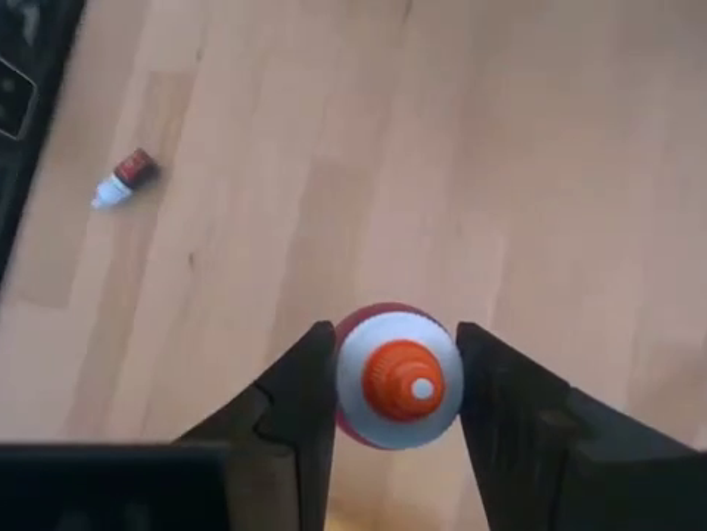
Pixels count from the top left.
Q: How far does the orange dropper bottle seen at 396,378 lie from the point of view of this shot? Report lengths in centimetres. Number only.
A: 8.3
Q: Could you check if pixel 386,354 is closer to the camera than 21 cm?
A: yes
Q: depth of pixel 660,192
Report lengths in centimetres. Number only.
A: 31.7
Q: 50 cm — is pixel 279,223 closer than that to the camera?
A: yes
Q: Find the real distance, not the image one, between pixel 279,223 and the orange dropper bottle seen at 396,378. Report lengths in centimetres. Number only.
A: 24.0
